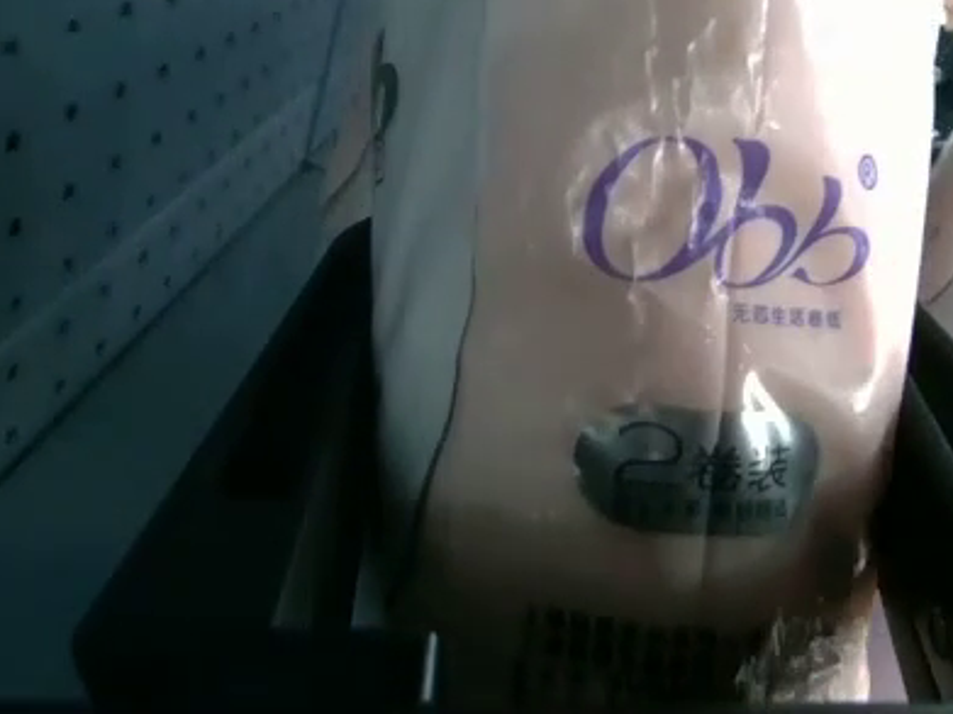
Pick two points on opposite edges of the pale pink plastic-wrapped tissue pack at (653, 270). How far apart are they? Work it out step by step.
Real size ≈ 6.1 cm
Edge pixels: (376, 270), (915, 270)
Size in pixels = 915 − 376 = 539 px
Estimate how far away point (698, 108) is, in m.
0.08
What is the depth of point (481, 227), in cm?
8.4
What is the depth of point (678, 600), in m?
0.09
